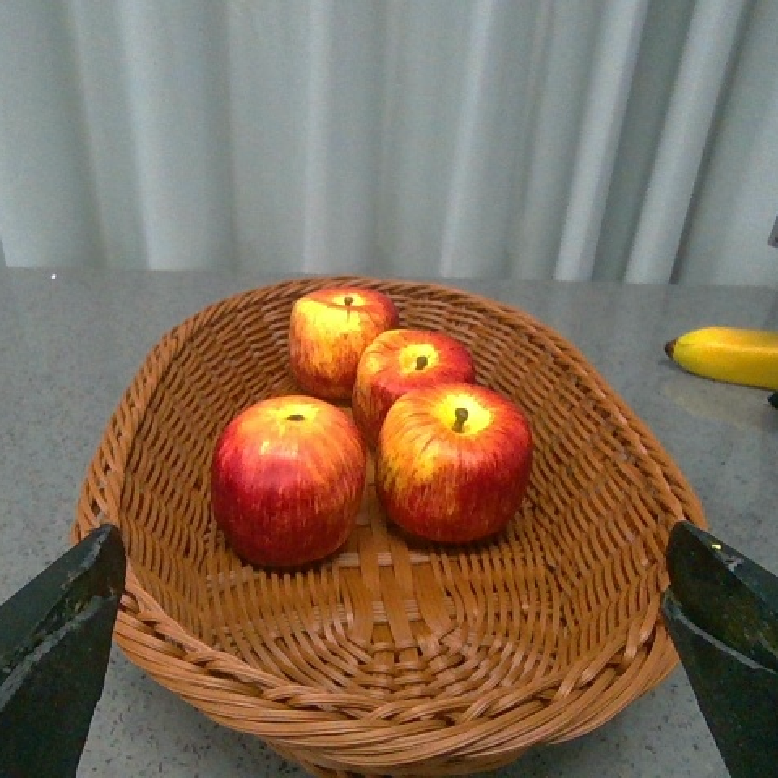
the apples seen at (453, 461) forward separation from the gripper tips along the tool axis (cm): 14.1
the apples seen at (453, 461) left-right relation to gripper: right
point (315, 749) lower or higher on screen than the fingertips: lower
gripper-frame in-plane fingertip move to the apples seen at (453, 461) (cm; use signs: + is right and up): (4.3, -8.7)
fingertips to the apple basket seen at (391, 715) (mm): 87
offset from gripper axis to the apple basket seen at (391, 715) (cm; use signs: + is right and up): (0.8, -8.3)
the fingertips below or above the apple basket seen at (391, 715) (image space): above
